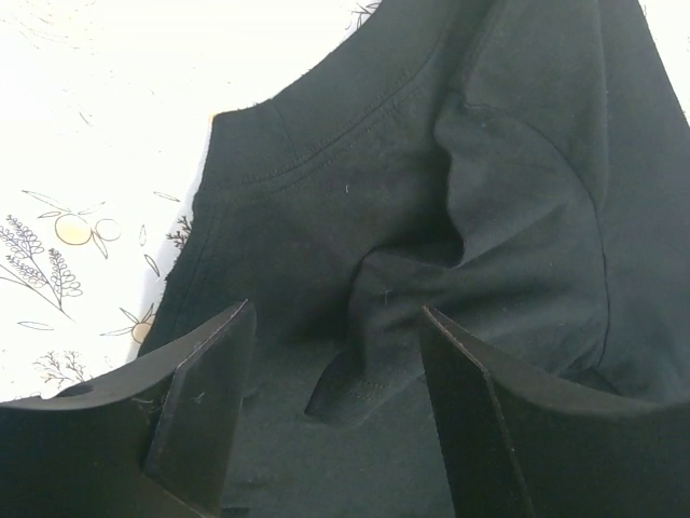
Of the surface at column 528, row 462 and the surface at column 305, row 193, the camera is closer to the surface at column 528, row 462.
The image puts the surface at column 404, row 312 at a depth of 190 mm.
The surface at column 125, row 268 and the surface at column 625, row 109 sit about 232 mm from each other.
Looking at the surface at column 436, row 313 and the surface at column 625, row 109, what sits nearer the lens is the surface at column 436, row 313.
